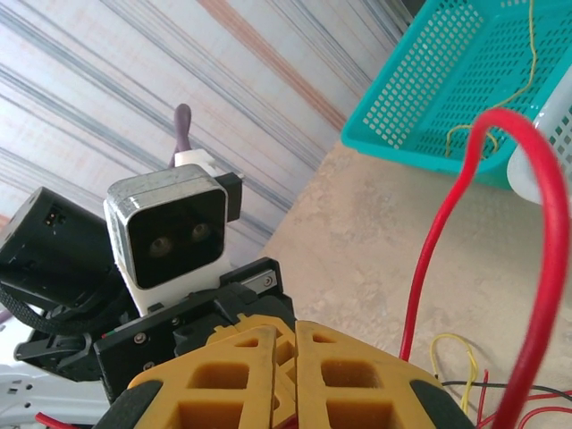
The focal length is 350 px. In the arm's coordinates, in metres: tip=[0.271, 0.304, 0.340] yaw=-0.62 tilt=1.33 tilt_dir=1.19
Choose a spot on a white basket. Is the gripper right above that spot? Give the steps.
White basket: pixel (552, 121)
Going straight down, the gripper lands: below the picture
Offset right in the picture ≈ 0.114 m
Offset up in the picture ≈ 0.231 m
Picture right, in the arm's axes = (cos(yaw), sin(yaw)) = (cos(-0.62), sin(-0.62)) = (0.814, -0.581)
Picture up, in the arm's axes = (-sin(yaw), cos(yaw)) = (0.581, 0.814)
Move = offset right · picture right + offset up · picture up = 0.114 · (0.814, -0.581) + 0.231 · (0.581, 0.814) = (0.227, 0.122) m
Target = tip + move = (0.271, 0.304) + (0.227, 0.122) = (0.498, 0.426) m
Length of the move = √(0.227² + 0.122²) = 0.258 m
Lined up (within 0.02 m)? 0.258 ≥ 0.02, so no
